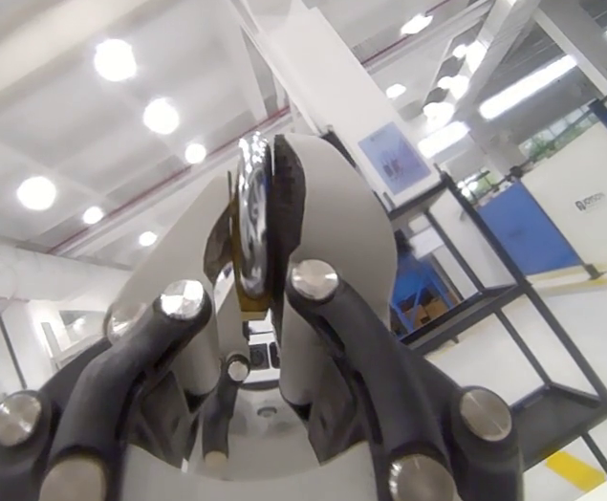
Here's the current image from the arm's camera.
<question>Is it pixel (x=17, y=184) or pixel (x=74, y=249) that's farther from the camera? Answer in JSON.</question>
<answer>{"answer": "pixel (x=74, y=249)"}</answer>
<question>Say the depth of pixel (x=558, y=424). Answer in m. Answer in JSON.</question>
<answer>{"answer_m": 1.26}</answer>
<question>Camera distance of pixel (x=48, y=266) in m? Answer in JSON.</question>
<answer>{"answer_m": 5.99}</answer>
